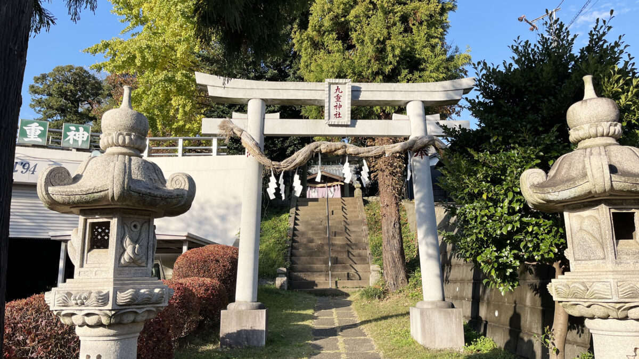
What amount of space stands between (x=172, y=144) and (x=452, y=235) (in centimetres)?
1818

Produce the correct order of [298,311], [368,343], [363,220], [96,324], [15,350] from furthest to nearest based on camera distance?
[363,220]
[298,311]
[368,343]
[15,350]
[96,324]

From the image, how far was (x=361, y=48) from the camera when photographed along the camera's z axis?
36.1 feet

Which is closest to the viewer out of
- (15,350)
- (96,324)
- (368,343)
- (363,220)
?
(96,324)

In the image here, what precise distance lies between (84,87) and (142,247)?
25173 mm

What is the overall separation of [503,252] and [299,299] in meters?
7.81

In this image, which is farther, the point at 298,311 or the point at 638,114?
the point at 298,311

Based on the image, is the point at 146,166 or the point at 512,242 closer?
the point at 146,166

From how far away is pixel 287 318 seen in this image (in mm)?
9094

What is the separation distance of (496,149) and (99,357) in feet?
14.7

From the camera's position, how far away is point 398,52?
34.6 feet

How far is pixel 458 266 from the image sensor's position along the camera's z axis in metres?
9.12

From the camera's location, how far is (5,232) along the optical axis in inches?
87.4

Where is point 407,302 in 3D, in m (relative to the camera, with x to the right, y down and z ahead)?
(2.18, 3.05, 9.93)

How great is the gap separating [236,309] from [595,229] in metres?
5.39

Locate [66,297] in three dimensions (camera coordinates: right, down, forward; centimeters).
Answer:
(-207, 96, 329)

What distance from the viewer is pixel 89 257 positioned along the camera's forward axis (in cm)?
369

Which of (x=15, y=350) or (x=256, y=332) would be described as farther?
(x=256, y=332)

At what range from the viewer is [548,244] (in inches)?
156

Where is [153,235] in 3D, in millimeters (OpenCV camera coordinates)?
(-1623, 552, 3938)

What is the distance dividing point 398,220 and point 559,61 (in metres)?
6.67

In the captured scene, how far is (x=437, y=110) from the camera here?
14070 millimetres

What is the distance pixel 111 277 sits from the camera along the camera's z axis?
11.3 feet
